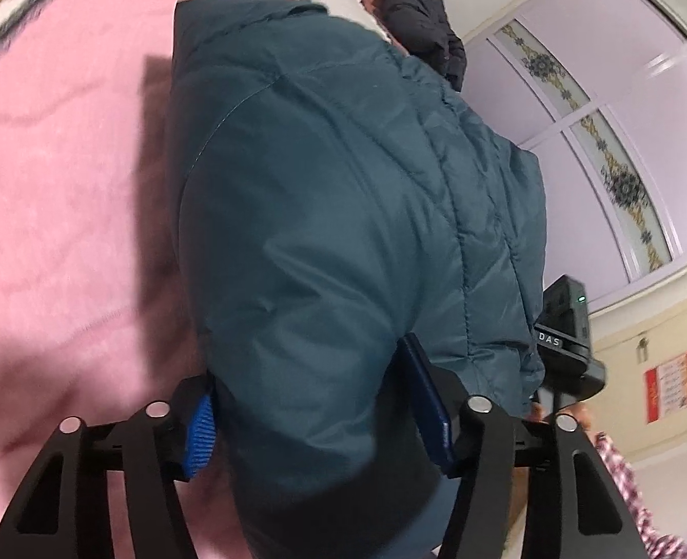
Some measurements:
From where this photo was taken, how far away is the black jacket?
71 cm

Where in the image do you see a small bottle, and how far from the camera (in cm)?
I can't tell, because I don't see any small bottle.

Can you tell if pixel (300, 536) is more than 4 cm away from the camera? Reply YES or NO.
YES

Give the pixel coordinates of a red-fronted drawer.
I can't answer that: there isn't a red-fronted drawer in the photo.

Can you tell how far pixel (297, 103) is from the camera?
9 cm

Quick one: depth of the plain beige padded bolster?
This photo doesn't show any plain beige padded bolster.

